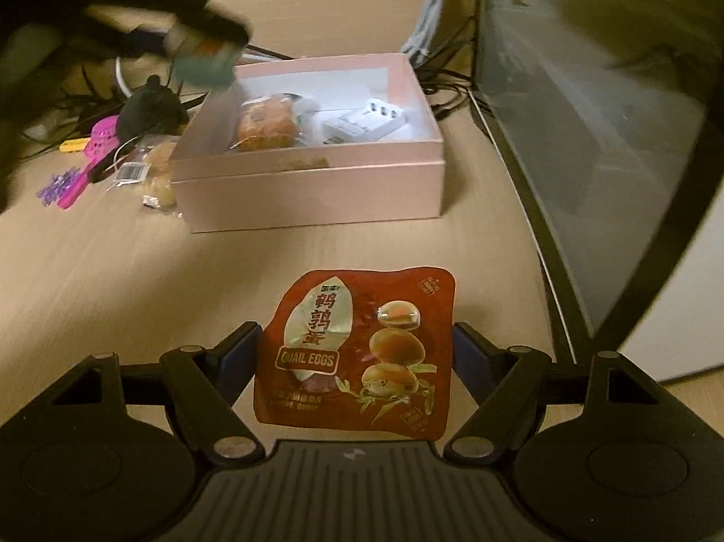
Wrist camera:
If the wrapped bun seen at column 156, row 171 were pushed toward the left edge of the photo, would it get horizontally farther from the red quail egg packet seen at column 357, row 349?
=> yes
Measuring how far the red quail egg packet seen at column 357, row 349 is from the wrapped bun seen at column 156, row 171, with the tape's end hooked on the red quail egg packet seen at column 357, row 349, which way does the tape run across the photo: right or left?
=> left
